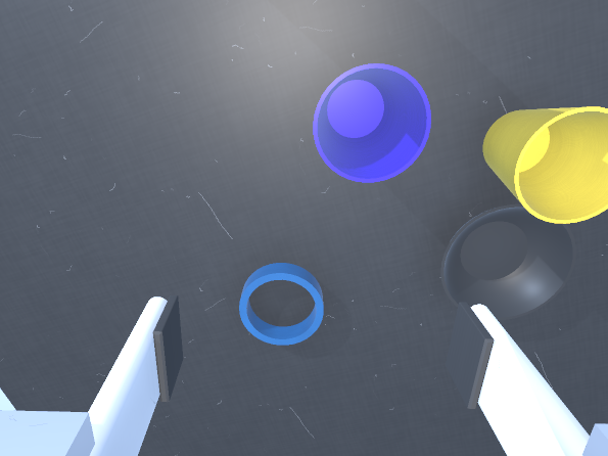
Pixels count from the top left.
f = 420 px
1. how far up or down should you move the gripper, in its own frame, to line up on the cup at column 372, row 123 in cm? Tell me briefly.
I'd say 0.5 centimetres up.
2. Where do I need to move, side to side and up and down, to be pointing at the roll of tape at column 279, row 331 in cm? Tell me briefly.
1.3 centimetres left and 23.0 centimetres down.
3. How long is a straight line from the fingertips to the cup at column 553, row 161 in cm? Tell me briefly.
About 38.3 centimetres.
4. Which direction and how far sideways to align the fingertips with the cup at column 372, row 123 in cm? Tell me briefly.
That's 7.5 centimetres right.
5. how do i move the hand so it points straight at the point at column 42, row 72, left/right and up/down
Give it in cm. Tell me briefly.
23.7 centimetres left and 4.9 centimetres up in the gripper's frame.
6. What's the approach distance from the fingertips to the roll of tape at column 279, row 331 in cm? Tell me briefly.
31.5 centimetres ahead.
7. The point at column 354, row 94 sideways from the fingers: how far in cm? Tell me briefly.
Approximately 5.6 centimetres right.
